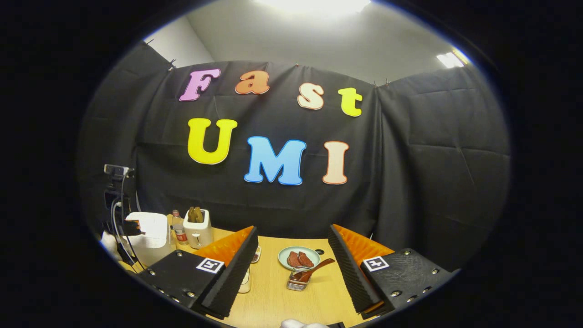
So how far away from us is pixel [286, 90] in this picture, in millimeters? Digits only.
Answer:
867
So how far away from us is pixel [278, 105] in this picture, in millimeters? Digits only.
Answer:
852
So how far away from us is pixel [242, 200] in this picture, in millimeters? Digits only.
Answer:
810
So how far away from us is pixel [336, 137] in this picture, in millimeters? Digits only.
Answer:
911
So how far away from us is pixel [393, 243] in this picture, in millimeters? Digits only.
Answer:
609
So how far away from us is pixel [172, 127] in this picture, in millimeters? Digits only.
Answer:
707
